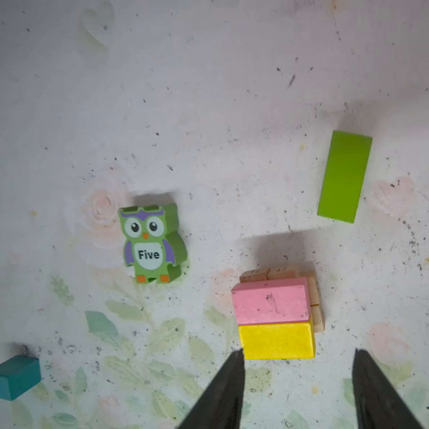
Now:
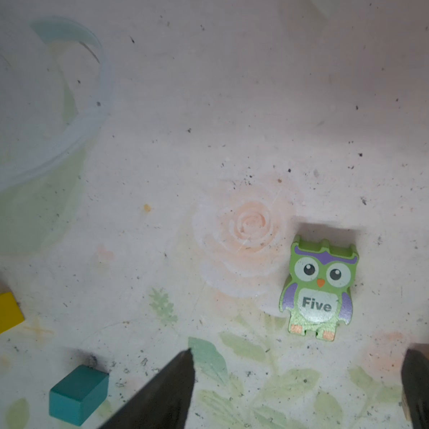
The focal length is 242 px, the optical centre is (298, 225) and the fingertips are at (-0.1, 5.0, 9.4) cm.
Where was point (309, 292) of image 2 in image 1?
[140, 246]
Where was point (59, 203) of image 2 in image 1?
out of view
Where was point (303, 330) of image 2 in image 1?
[146, 279]
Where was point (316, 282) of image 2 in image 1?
[142, 236]
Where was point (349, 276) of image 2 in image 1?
[163, 225]
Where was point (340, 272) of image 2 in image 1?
[156, 224]
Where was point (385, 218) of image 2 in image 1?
[189, 177]
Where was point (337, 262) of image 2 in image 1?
[151, 216]
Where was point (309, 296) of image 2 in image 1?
[142, 249]
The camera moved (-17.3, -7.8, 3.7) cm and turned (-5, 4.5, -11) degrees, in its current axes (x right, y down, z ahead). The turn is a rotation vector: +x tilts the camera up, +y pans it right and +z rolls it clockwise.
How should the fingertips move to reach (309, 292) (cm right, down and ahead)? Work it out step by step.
In image 1: (140, 246)
Lens distortion: small
Without the rotation = (140, 246) rotated by (5, -4.5, 11) degrees = (112, 191)
Parallax in x = 112 - 309 = -197 px
Pixels from centre = 112 - 298 = -186 px
Depth = (focal length × move right - pixels from centre × move ahead) / parallax = (242 × (-17.3) - (-186) × 3.7) / (-197) = (-4186.6 - (-688.2)) / (-197) = -3498.4 / (-197) = 17.8 cm
Right of the camera ≈ 0.8 cm
Down from the camera ≈ 4.6 cm
Offset = (right, down, depth) - fingertips = (0.8, 4.6, 17.8) - (-0.1, 5.0, 9.4) = (0.9, -0.4, 8.4) cm
Would the fingertips close on that exact spot? no
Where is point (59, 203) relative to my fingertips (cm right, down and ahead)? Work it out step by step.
In image 1: out of view, so can't triangulate
Depth by eye ≈ 20.5 cm
Right of the camera = (x - centre x) × depth / focal length = (59 - 298) × 20.5 / 242 = -20.2 cm
Down from the camera = (y - centre y) × depth / focal length = (203 - 225) × 20.5 / 242 = -1.9 cm
Offset = (right, down, depth) - fingertips = (-20.2, -1.9, 20.5) - (-0.1, 5.0, 9.4) = (-20.1, -6.9, 11.1) cm
Would the fingertips close on that exact spot? no
